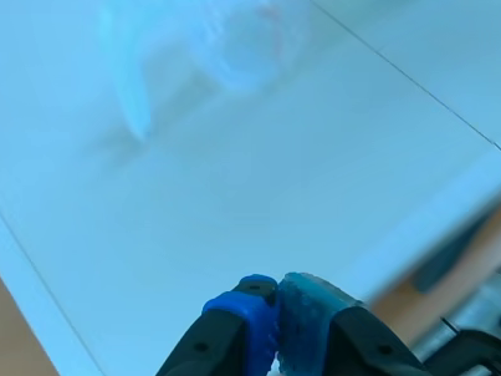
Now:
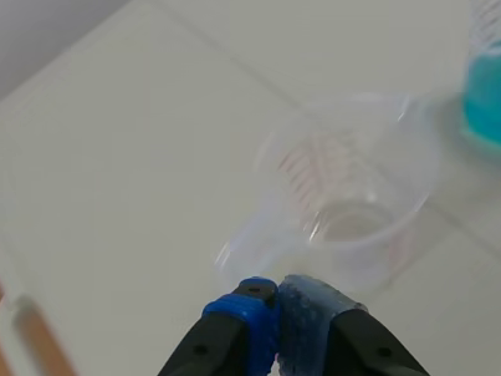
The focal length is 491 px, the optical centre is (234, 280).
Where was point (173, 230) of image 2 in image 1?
[71, 40]
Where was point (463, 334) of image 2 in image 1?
[340, 120]
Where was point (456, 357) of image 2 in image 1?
[332, 141]
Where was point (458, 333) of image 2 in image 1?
[336, 119]
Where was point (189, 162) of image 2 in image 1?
out of view
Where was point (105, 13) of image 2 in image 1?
out of view
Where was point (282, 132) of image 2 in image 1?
out of view
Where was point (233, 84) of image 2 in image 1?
out of view
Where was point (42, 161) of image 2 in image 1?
out of view
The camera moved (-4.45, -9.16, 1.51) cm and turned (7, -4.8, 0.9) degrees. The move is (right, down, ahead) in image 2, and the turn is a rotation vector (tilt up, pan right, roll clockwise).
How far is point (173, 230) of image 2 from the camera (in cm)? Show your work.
Same point in image 1: (71, 40)
Lens distortion: small
Without the rotation = (71, 40) rotated by (-7, 4.8, -0.9) degrees = (119, 117)
Disparity in y = 117 - 230 = -113 px
Pixels from centre = 117 - 280 = -163 px
Depth = (focal length × move down - pixels from centre × move ahead) / disparity = (491 × (-9.16) - (-163) × 1.51) / (-113) = (-4497.56 - (-246.13)) / (-113) = -4251.43 / (-113) = 37.6 cm
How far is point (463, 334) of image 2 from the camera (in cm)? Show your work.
Same point in image 1: (340, 120)
Lens distortion: small
Without the rotation = (340, 120) rotated by (-7, 4.8, -0.9) degrees = (378, 180)
Disparity in y = 180 - 334 = -154 px
Pixels from centre = 180 - 280 = -100 px
Depth = (focal length × move down - pixels from centre × move ahead) / disparity = (491 × (-9.16) - (-100) × 1.51) / (-154) = (-4497.56 - (-151)) / (-154) = -4346.56 / (-154) = 28.2 cm
